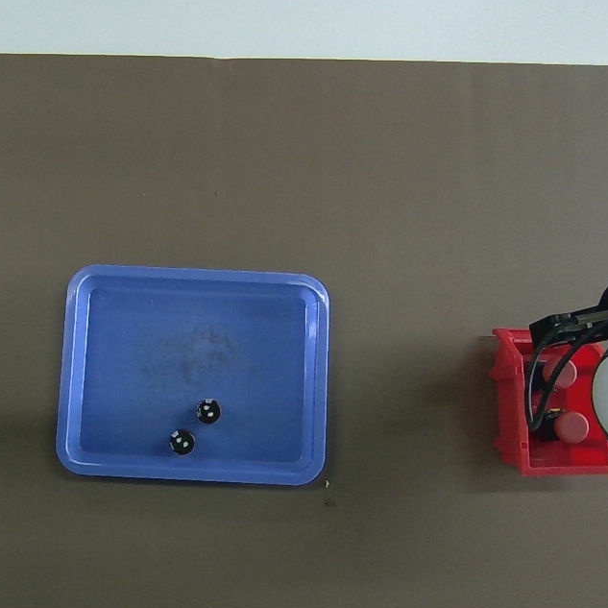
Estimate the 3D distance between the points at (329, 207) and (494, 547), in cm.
48.0
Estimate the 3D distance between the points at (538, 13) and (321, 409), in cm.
62.9
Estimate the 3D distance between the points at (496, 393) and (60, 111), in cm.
68.2
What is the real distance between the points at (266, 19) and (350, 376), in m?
0.506
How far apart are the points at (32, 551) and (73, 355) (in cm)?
25.1
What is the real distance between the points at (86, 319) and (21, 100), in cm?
31.4
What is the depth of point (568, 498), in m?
0.838
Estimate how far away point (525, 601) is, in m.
0.817
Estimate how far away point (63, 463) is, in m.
0.827
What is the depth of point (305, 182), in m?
0.882
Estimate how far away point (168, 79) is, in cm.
89.0
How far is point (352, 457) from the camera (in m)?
0.840
